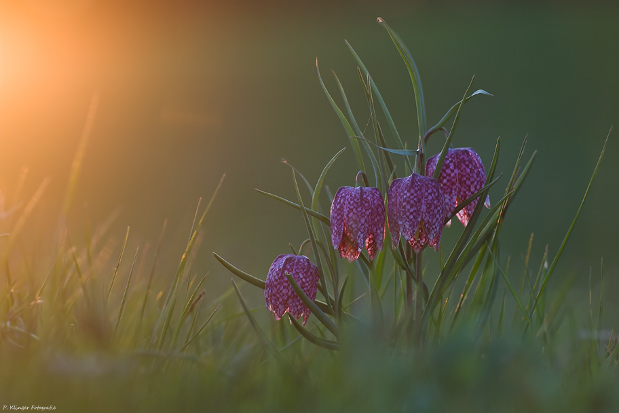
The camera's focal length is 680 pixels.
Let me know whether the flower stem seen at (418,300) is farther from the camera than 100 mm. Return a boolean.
true

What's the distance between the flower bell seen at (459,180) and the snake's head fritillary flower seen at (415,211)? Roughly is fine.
roughly 39 mm

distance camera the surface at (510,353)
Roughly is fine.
roughly 256 mm

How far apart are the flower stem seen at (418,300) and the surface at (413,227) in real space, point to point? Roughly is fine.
roughly 36 mm

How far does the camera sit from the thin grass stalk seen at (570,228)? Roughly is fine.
roughly 323 mm

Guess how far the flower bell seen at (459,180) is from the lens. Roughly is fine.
roughly 336 mm

